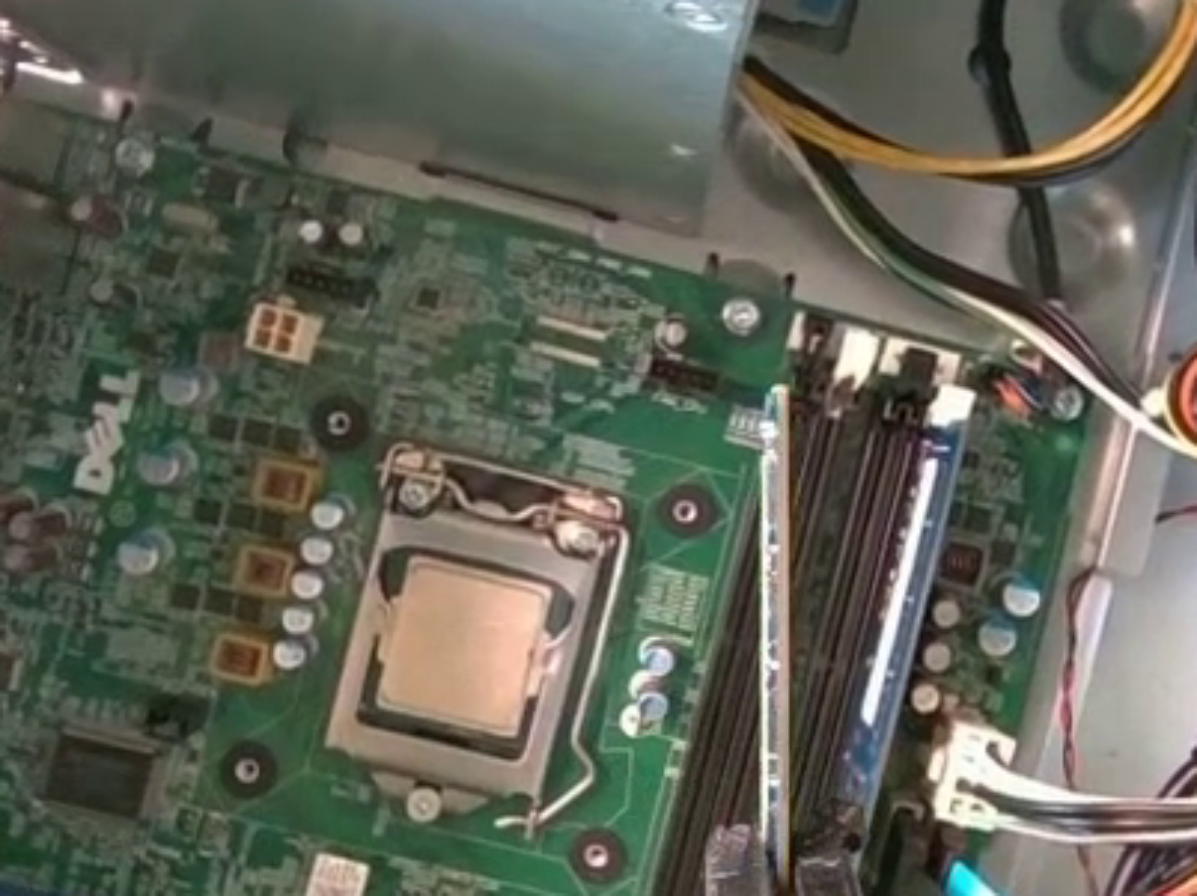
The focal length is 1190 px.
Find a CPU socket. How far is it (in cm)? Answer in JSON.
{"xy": [495, 564], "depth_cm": 24.5}
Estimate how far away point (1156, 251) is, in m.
0.269
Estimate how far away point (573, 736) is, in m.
0.245
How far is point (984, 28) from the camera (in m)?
0.266
